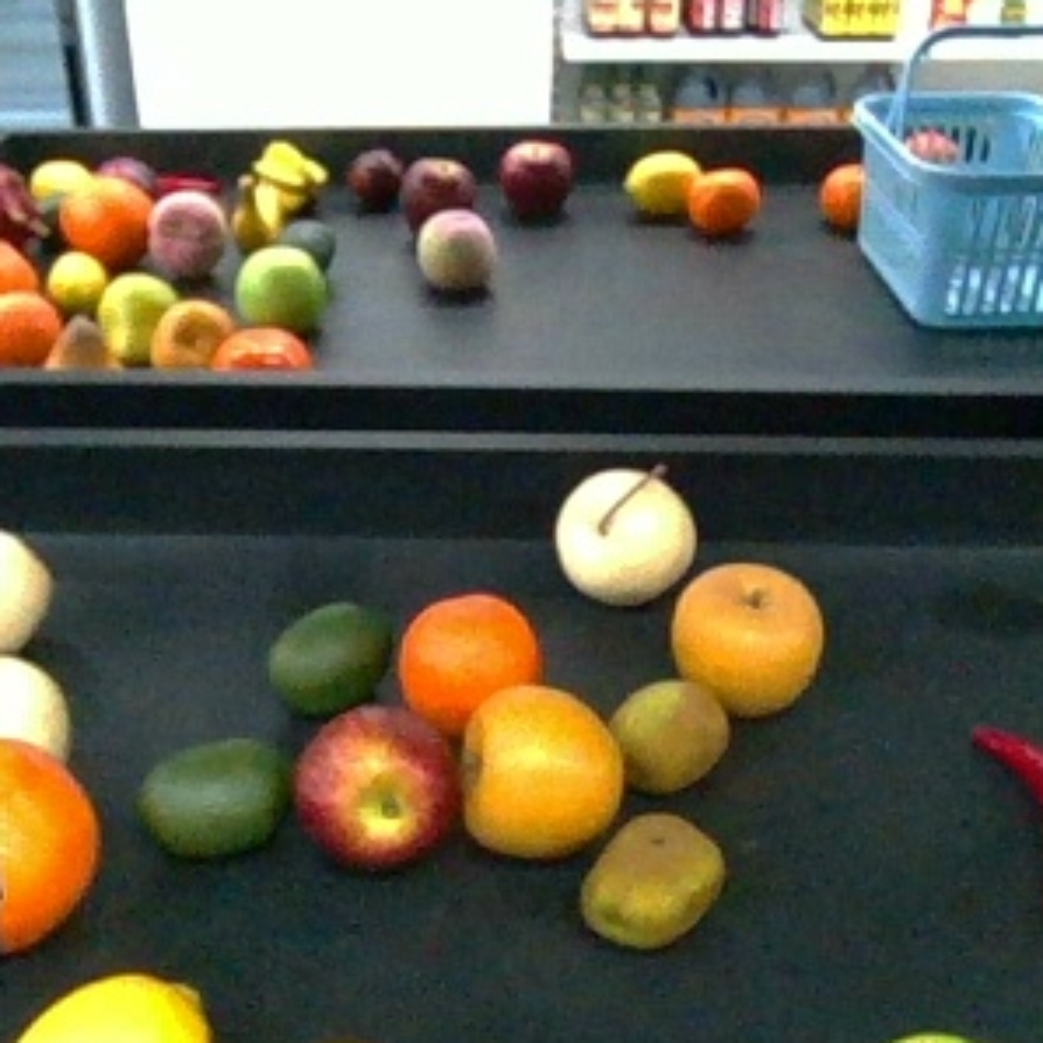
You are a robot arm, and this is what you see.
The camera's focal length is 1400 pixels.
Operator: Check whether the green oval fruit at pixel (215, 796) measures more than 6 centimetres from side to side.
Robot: Yep.
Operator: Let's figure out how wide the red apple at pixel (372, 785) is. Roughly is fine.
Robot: About 8 centimetres.
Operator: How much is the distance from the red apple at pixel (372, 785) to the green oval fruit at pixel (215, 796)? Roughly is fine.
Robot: About 8 centimetres.
